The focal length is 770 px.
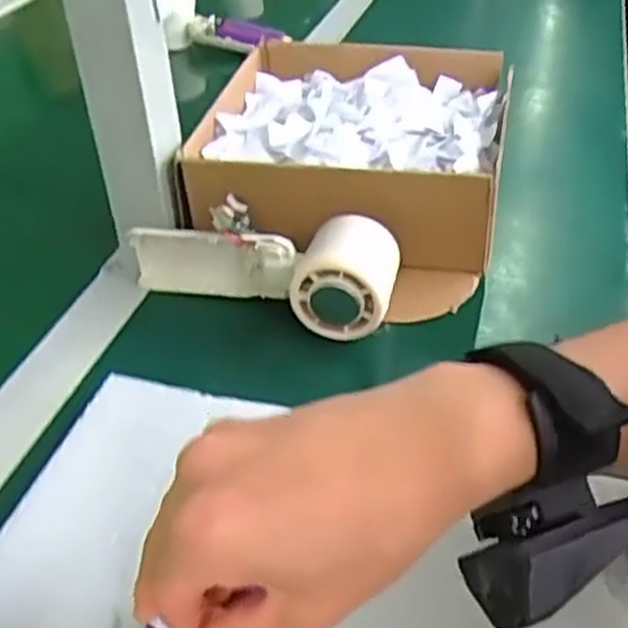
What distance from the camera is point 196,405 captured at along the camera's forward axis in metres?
0.41

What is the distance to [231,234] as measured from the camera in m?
0.45

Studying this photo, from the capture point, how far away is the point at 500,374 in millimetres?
270

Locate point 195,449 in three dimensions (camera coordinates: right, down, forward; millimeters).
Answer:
(-39, 44, 254)

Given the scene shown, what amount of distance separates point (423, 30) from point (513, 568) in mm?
938

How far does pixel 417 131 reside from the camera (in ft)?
1.78

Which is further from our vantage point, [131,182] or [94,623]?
[131,182]

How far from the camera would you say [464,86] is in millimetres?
605

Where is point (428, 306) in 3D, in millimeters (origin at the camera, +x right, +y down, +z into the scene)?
(75, -5, 501)

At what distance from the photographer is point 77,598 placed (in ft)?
1.06

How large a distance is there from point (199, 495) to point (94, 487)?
0.15 m

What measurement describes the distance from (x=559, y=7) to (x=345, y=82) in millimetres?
545

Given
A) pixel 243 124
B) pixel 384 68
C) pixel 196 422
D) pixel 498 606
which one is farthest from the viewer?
pixel 384 68

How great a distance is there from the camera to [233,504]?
236 mm

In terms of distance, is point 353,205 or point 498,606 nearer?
point 498,606

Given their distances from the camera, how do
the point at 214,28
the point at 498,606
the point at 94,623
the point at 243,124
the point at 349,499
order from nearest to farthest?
the point at 349,499 < the point at 498,606 < the point at 94,623 < the point at 243,124 < the point at 214,28

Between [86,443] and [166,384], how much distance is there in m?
0.05

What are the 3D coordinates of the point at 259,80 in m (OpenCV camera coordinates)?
(-0.044, -0.188, 0.616)

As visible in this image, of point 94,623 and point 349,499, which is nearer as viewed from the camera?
point 349,499

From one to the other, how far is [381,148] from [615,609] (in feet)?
1.03

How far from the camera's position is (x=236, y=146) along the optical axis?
52.2 cm

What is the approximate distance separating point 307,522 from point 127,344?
239 mm

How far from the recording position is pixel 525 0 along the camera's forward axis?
1043 millimetres
